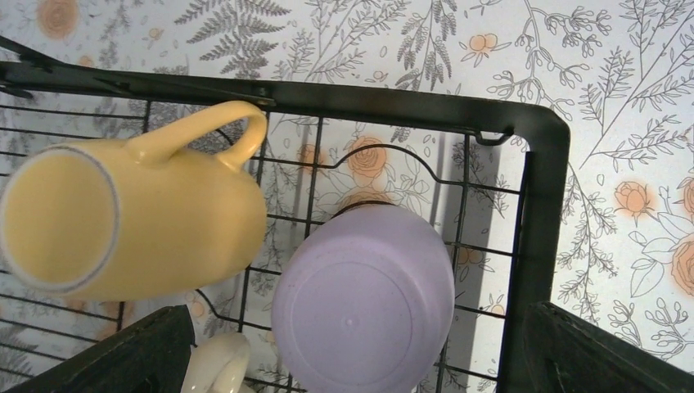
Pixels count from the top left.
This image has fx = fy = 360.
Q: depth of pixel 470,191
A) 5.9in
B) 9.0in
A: B)
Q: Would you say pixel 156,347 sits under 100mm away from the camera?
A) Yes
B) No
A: A)
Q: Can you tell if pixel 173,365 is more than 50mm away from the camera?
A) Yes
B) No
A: A)
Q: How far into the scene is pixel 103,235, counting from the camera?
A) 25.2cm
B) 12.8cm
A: B)
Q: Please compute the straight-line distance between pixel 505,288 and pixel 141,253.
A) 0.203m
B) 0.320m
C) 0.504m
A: A)
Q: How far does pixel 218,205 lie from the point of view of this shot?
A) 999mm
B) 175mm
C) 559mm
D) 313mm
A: B)
